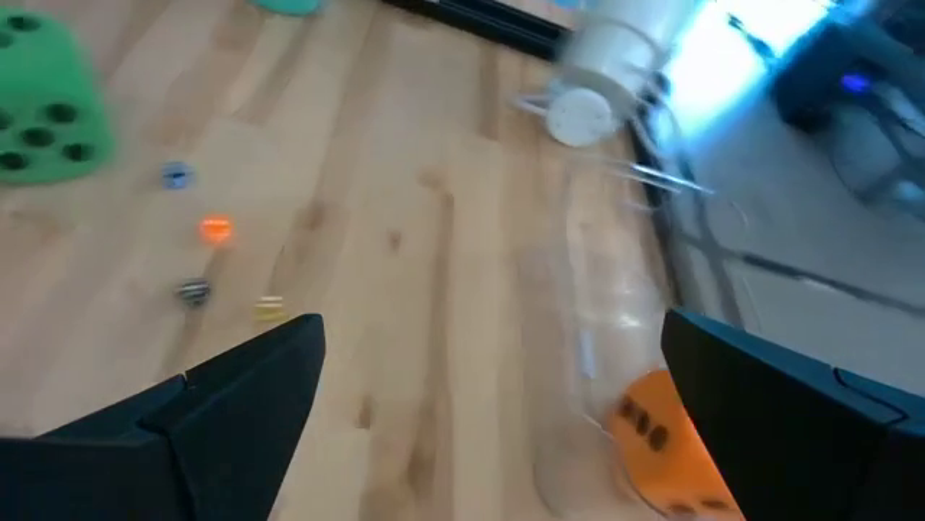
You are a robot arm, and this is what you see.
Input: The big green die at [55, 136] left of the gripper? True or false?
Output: true
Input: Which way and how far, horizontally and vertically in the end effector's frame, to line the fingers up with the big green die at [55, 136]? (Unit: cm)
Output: left: 26.9 and up: 2.3
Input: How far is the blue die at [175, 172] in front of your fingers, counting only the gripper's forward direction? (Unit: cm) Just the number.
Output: 25.1
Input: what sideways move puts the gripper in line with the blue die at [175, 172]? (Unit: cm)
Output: left: 22.2
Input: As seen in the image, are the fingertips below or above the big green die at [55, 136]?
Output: below
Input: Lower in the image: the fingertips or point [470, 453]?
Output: point [470, 453]
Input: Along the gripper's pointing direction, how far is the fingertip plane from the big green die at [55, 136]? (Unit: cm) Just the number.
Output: 20.8
